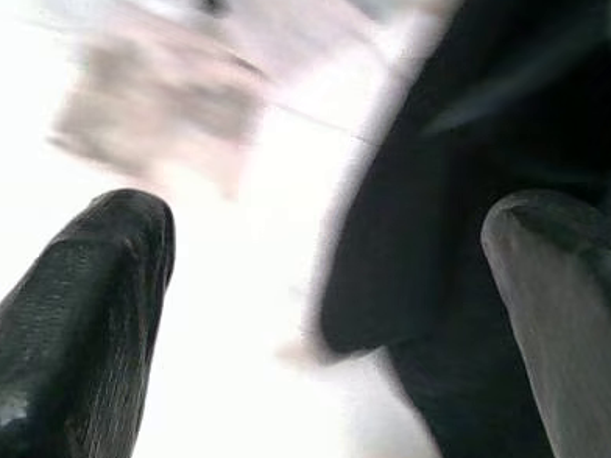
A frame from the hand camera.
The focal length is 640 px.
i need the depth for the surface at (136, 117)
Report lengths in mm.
Roughly 944 millimeters
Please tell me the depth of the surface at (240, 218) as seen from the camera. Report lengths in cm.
Roughly 88.2 centimeters
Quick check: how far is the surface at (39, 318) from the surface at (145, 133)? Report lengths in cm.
Roughly 90.9 centimeters
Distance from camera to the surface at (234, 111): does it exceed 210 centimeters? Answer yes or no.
No
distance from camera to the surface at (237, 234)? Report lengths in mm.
Roughly 872 millimeters
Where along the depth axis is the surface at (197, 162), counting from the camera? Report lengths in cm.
Roughly 91.4 centimeters
